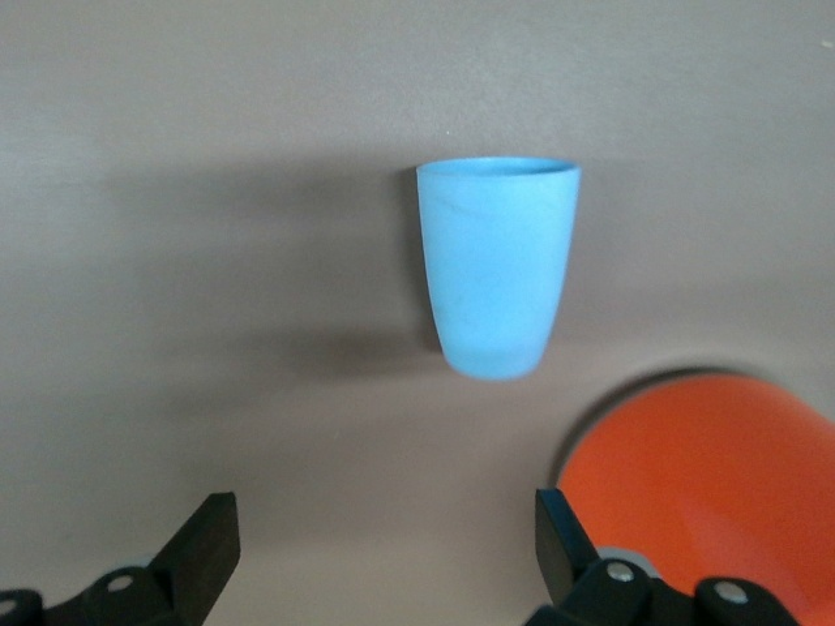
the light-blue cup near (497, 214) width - 0.07 meters
